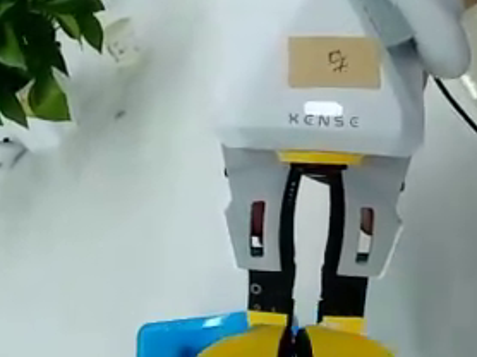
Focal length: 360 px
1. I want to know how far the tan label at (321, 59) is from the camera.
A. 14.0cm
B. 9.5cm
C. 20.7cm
B
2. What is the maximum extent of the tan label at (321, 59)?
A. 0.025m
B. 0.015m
A
